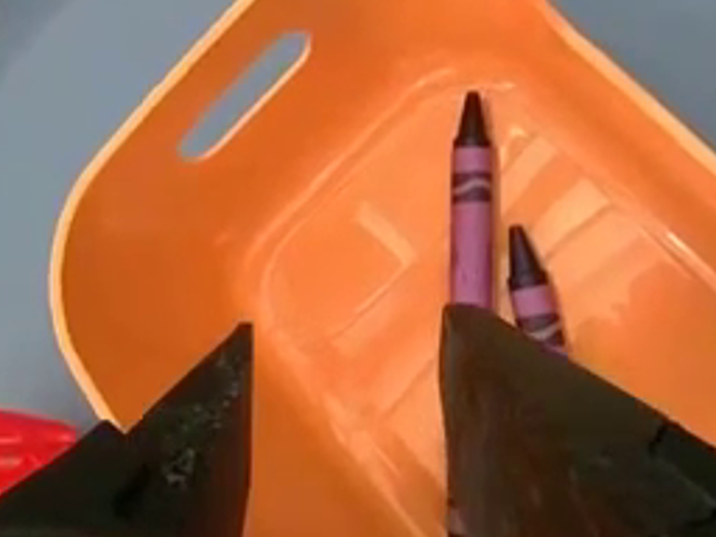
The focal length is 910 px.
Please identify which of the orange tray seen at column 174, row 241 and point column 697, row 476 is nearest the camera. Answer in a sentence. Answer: Between point column 697, row 476 and the orange tray seen at column 174, row 241, the nearer to the camera turns out to be point column 697, row 476.
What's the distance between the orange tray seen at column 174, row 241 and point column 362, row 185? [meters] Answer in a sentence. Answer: The actual distance between the orange tray seen at column 174, row 241 and point column 362, row 185 is close to 0.045m.
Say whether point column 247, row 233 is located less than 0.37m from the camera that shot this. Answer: yes
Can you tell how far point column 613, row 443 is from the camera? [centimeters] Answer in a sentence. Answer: Looking through the camera, point column 613, row 443 is about 7.5cm away.
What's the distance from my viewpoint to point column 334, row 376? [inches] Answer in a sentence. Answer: From where the picture was taken, point column 334, row 376 is about 8.1in away.
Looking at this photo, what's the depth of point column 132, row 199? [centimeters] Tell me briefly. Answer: The depth of point column 132, row 199 is 17.2cm.
